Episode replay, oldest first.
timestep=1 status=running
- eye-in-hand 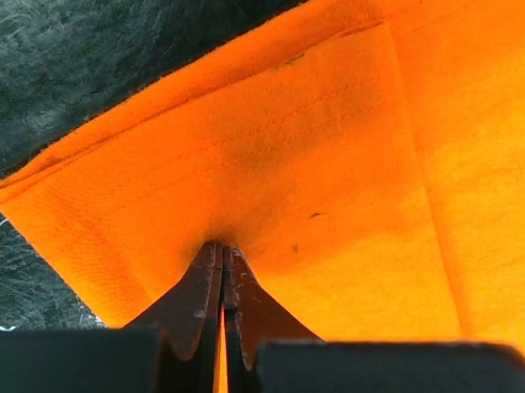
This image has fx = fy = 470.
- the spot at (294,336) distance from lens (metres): 0.080
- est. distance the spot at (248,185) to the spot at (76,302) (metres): 0.070
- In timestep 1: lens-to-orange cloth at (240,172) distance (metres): 0.135
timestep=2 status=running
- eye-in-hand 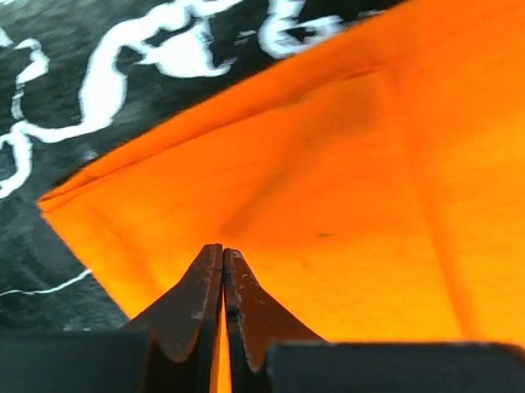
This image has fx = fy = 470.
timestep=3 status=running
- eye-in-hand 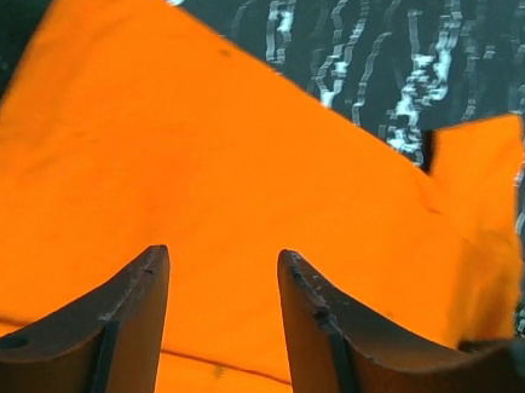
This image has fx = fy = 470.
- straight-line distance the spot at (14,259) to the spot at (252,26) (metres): 0.222
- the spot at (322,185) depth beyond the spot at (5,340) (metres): 0.317
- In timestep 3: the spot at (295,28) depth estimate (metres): 0.363
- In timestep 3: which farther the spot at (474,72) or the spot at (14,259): spot at (474,72)
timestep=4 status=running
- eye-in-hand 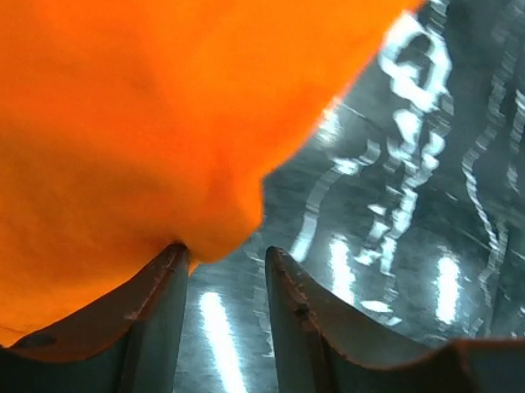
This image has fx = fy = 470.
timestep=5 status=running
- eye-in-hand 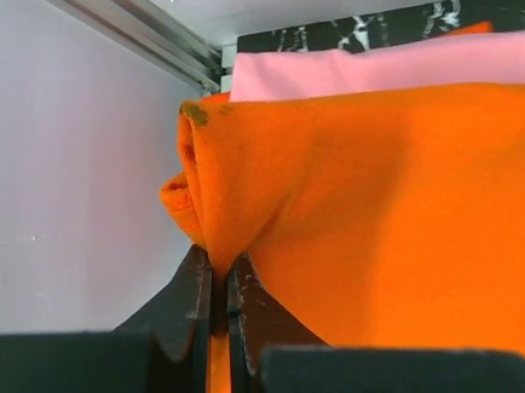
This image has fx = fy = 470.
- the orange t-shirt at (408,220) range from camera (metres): 0.174
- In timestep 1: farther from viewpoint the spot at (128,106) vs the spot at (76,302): spot at (76,302)
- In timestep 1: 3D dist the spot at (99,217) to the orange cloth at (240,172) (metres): 0.043
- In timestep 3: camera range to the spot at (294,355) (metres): 0.123
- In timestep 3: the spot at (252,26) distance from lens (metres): 0.340
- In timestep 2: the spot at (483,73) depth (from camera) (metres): 0.139
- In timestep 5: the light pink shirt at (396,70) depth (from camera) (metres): 0.329
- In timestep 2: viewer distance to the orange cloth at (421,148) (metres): 0.148
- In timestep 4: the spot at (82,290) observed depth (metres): 0.140
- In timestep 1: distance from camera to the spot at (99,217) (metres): 0.134
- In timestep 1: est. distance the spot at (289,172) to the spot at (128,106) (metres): 0.049
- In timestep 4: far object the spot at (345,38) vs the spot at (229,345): spot at (229,345)
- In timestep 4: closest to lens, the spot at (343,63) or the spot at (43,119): spot at (43,119)
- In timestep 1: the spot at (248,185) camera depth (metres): 0.138
